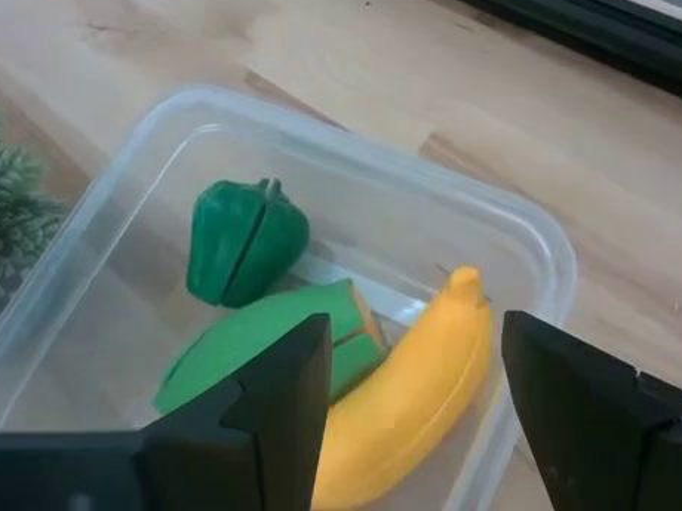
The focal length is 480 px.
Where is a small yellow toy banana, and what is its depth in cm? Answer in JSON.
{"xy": [392, 419], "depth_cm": 16.1}
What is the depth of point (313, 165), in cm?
24.5
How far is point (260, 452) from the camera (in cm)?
6.0
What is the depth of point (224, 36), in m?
0.29
